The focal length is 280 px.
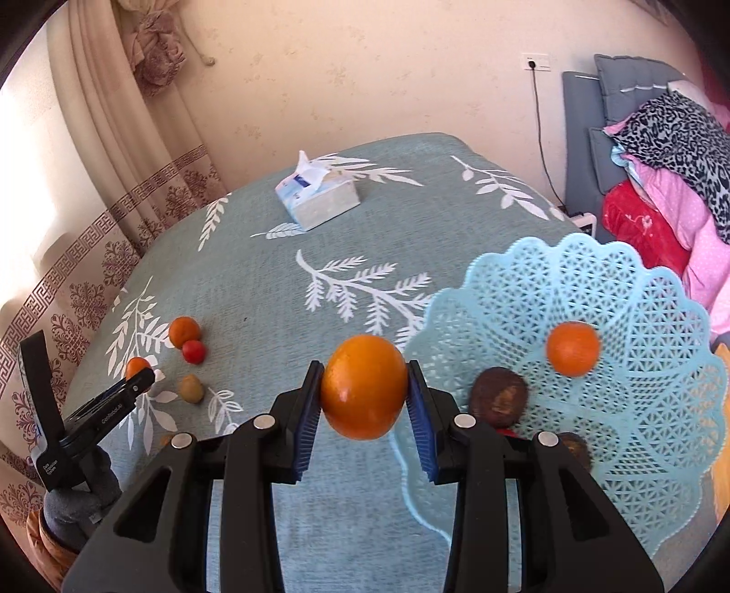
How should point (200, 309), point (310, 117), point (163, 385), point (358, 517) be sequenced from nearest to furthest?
point (358, 517) < point (163, 385) < point (200, 309) < point (310, 117)

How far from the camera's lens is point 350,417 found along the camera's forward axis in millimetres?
99

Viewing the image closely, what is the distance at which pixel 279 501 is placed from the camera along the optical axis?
148 mm

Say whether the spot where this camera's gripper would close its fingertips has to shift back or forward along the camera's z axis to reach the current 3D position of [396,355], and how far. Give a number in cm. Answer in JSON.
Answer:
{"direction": "back", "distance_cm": 2.0}

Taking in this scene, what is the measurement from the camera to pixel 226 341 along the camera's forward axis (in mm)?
272

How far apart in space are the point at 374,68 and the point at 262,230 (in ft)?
2.97

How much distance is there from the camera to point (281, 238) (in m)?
0.38

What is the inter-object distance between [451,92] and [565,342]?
1189 mm

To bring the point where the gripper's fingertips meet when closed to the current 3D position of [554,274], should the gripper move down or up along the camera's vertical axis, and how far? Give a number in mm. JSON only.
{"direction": "up", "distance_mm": 54}

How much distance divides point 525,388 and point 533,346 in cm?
4.6

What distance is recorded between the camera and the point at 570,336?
13.4cm

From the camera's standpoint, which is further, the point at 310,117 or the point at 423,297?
the point at 310,117

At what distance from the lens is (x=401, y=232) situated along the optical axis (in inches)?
12.23

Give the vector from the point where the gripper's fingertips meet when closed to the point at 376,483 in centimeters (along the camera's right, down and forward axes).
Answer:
(0.8, 7.7, 1.7)

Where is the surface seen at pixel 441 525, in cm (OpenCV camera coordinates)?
(3.5, 9.8, 8.9)

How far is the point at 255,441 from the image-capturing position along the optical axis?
2.60 inches

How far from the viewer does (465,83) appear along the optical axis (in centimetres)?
85.5

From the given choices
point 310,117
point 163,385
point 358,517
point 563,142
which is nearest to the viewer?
point 358,517

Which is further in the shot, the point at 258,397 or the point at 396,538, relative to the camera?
the point at 258,397

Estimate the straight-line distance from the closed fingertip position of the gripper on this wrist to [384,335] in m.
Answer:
0.10

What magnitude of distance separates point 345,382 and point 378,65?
46.27 inches

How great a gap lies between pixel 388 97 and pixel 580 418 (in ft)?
3.85

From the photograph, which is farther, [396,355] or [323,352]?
[323,352]

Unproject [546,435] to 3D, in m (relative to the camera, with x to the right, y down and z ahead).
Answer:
(0.055, 0.041, 0.063)

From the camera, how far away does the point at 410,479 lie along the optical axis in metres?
0.11

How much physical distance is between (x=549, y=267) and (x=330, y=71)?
1099 mm

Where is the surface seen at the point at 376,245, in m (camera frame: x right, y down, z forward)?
(0.016, -0.061, 0.309)
